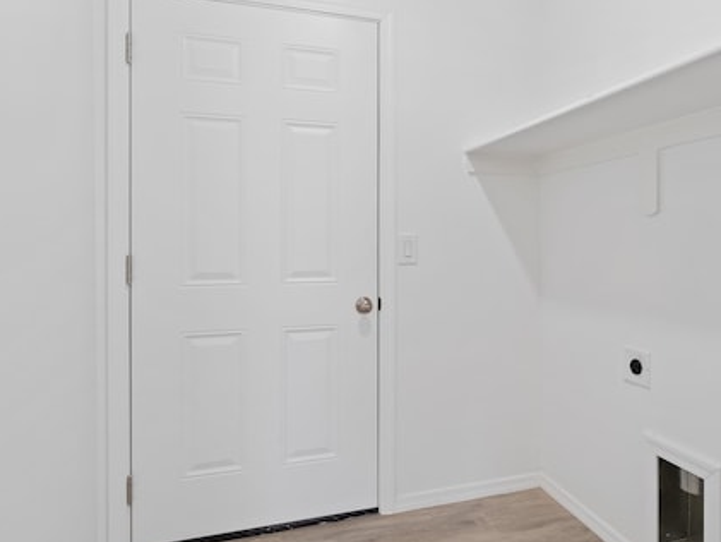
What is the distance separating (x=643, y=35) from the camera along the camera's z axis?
1.61 metres

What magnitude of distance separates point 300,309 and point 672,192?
4.62ft

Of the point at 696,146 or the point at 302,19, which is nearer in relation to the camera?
the point at 696,146

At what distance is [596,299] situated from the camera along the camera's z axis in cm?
188

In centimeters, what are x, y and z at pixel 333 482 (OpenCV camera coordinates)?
(-10, 85, 212)

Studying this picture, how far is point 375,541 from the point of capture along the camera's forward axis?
196cm

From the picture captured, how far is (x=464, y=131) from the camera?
2.14 m

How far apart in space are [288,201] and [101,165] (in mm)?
646

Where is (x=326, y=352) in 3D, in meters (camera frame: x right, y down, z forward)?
(-0.13, 0.32, 2.09)

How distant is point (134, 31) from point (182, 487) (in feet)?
5.47

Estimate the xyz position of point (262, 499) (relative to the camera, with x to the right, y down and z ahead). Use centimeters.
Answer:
(-36, 87, 206)

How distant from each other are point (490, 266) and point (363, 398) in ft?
2.58

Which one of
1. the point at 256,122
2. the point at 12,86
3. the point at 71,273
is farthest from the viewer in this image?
the point at 256,122

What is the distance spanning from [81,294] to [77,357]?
0.20 meters

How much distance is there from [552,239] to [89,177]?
1.81 m

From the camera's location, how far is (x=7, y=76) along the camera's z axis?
123 centimetres

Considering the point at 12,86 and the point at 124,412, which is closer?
the point at 12,86

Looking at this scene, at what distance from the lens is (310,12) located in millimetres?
1973

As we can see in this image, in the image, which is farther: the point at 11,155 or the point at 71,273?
the point at 71,273

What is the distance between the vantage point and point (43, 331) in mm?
1451

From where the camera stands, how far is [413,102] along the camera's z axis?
208 cm

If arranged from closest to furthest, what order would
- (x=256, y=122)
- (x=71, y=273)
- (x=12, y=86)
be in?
(x=12, y=86) → (x=71, y=273) → (x=256, y=122)

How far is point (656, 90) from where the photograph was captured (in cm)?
117
